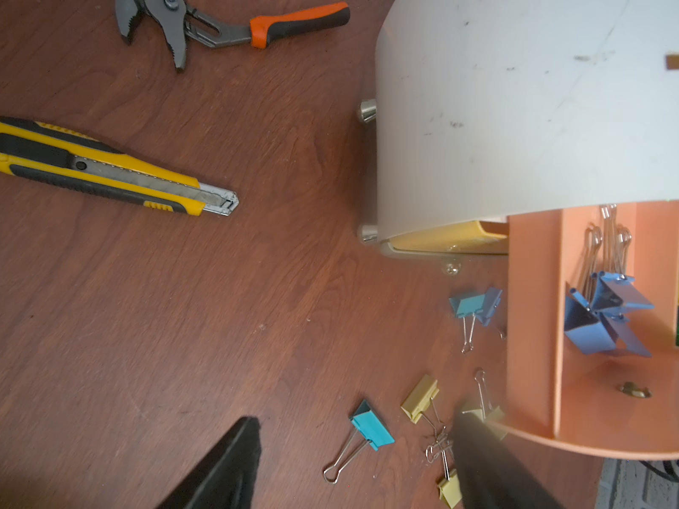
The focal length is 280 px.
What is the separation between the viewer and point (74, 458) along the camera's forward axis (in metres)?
0.213

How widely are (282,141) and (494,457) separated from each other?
11.05 inches

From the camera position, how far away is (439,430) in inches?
14.26

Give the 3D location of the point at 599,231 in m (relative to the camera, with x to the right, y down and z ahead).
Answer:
(0.197, -0.016, 0.203)

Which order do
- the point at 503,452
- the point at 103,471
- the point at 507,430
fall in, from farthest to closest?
1. the point at 103,471
2. the point at 507,430
3. the point at 503,452

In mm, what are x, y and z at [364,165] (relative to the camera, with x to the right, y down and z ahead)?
(29, -94, 326)

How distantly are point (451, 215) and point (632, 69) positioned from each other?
9.5 cm

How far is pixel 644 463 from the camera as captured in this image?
0.541m

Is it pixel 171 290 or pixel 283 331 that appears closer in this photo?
pixel 171 290

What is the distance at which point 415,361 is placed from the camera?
13.73 inches

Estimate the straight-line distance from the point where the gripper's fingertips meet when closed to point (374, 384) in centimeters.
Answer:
24.8

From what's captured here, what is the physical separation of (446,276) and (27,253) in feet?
1.289

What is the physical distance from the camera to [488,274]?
1.358ft

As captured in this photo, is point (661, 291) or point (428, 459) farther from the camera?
point (428, 459)

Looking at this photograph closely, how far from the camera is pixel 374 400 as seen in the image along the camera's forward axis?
322 mm

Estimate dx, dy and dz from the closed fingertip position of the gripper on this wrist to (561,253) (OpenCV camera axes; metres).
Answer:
(0.102, -0.053, 0.039)

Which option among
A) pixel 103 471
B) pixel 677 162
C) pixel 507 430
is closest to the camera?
pixel 677 162

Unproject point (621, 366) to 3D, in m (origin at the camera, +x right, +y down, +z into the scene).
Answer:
(0.216, 0.080, 0.202)

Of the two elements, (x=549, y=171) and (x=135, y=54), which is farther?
(x=135, y=54)

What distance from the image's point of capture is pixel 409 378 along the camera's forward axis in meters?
0.344

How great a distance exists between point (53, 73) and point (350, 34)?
262 millimetres

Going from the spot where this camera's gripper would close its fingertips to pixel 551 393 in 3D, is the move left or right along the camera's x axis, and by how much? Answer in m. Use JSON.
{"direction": "right", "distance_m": 0.103}

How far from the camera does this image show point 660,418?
5.81 inches

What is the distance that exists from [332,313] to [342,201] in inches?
4.44

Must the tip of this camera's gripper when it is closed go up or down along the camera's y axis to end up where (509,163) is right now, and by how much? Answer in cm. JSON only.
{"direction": "up", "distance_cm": 9.5}

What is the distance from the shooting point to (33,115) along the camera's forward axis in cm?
21.1

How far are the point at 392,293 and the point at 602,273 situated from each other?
19.4cm
